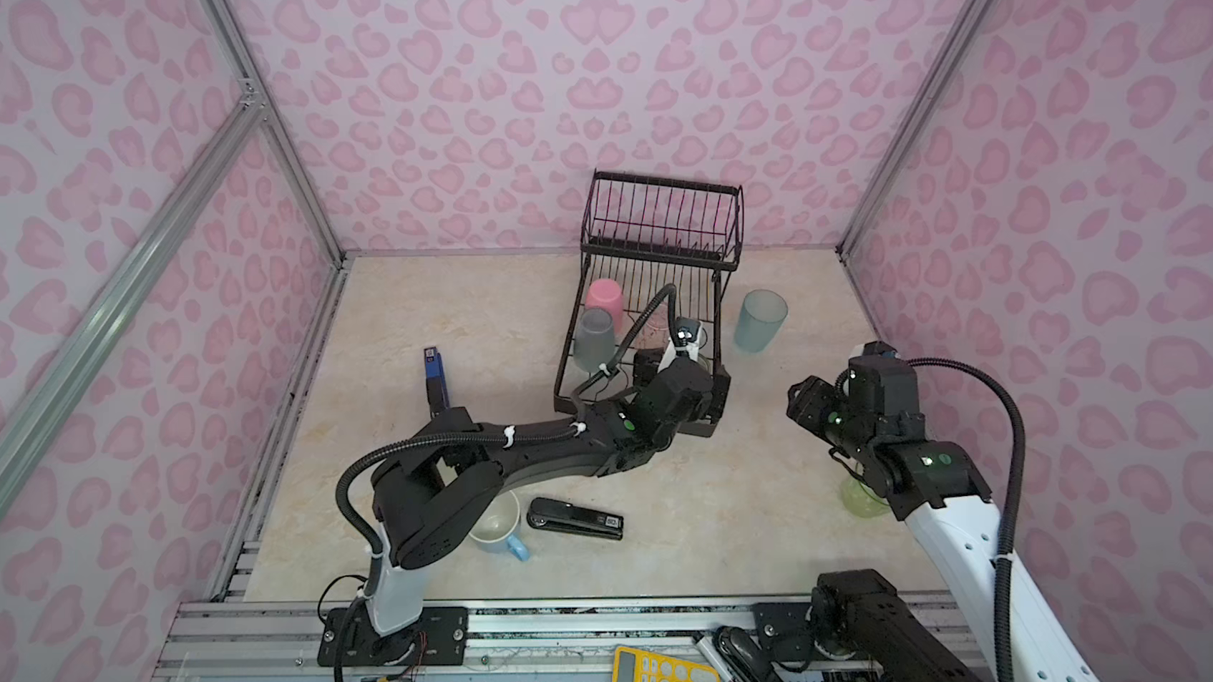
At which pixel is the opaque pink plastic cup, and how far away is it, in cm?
(606, 293), 98.9 cm
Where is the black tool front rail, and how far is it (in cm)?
(748, 666), 67.9 cm
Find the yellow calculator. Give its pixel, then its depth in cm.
(630, 666), 70.9 cm
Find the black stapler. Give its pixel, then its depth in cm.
(544, 512), 80.6 cm
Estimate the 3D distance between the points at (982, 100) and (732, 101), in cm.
39.2
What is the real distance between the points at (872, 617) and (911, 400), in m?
0.260
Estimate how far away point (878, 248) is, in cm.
116.6
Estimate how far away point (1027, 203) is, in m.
0.800
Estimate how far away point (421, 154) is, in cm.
106.8
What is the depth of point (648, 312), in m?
0.601
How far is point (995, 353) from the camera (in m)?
0.858
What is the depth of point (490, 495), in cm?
47.4
